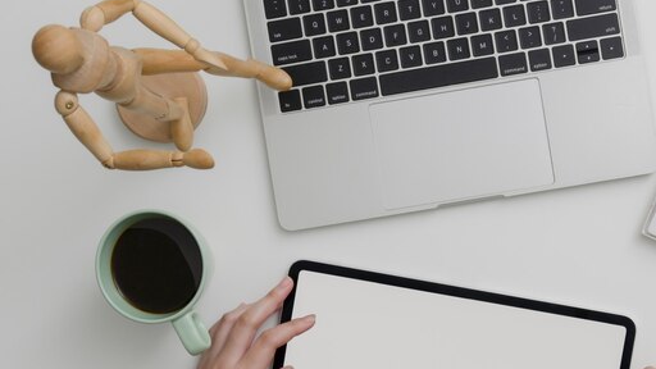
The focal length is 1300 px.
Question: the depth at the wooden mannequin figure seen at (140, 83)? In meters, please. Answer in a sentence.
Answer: The wooden mannequin figure seen at (140, 83) is at a depth of 0.888 meters.

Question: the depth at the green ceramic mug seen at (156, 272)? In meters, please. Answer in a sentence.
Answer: The green ceramic mug seen at (156, 272) is at a depth of 0.998 meters.

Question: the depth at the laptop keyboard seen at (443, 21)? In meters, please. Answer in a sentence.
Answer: The laptop keyboard seen at (443, 21) is at a depth of 1.024 meters.

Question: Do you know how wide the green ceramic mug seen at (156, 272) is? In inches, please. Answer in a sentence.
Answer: The green ceramic mug seen at (156, 272) is roughly 3.4 inches across.

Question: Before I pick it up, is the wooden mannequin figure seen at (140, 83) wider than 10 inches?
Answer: No.

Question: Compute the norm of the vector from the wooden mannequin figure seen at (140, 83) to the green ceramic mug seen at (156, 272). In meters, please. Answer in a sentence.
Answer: The green ceramic mug seen at (156, 272) lies at a distance from the wooden mannequin figure seen at (140, 83) of about 0.170 meters.

